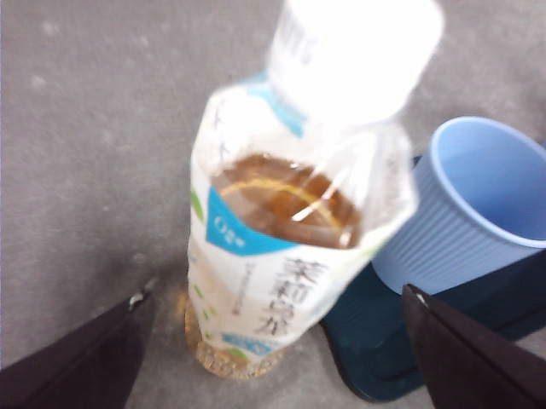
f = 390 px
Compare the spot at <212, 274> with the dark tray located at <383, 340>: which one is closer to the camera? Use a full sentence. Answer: Weighing the spot at <212, 274> against the dark tray located at <383, 340> for camera distance, the nearer is the spot at <212, 274>.
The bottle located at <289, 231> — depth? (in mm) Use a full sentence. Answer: From the lens, the bottle located at <289, 231> is about 88mm away.
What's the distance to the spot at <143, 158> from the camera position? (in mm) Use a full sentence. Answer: The camera is separated from the spot at <143, 158> by 298mm.
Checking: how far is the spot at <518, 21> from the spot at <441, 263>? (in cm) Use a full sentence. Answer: Going straight from the spot at <518, 21> to the spot at <441, 263> covers 52.3cm.
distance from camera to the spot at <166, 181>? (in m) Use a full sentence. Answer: The estimated depth of the spot at <166, 181> from the camera is 0.292m.
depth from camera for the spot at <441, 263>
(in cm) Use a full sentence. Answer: Relative to the camera, the spot at <441, 263> sits at a depth of 22.1cm.
